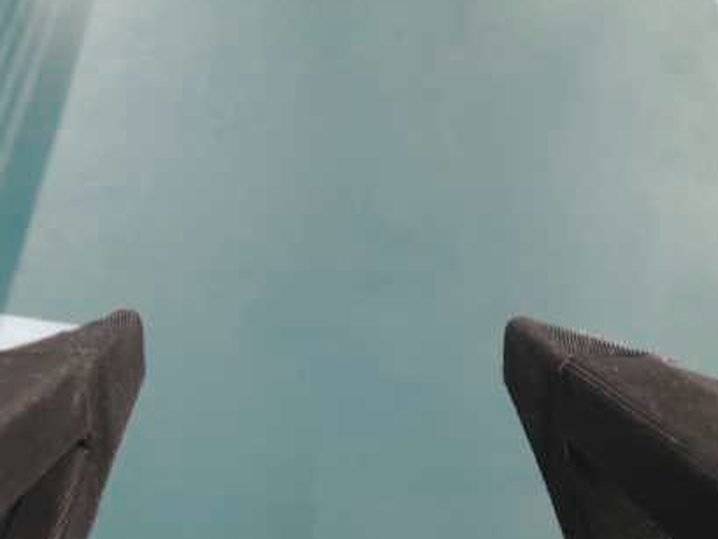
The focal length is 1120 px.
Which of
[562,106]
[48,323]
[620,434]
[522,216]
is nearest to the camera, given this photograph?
[620,434]

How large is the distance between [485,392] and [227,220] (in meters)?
0.102

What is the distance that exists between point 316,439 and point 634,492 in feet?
0.681

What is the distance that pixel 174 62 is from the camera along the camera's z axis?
16.47 inches

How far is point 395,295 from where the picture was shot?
36.1 centimetres

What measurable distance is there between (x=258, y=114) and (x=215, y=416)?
13.4 cm

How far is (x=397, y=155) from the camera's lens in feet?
1.338

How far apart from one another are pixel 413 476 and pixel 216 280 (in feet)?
0.291

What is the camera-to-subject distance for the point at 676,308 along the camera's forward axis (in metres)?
0.382

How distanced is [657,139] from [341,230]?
144 mm

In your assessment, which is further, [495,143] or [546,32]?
[546,32]

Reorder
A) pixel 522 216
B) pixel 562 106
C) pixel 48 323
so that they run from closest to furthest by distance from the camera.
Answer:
pixel 48 323 → pixel 522 216 → pixel 562 106

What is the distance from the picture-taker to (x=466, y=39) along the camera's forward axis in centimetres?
46.4

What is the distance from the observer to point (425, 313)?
1.177 ft

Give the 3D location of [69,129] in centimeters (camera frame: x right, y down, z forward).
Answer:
(-10.0, -4.9, 38.3)

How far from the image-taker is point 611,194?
1.364ft

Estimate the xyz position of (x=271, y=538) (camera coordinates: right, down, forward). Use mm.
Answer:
(-23, 71, 294)

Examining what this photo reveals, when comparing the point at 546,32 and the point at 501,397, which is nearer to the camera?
the point at 501,397

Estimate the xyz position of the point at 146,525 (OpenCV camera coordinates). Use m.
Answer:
(-0.056, 0.067, 0.289)

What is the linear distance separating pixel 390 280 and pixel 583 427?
0.771 ft

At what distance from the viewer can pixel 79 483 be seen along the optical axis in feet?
0.478

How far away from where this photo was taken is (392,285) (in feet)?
1.193

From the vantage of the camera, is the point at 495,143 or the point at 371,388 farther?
the point at 495,143
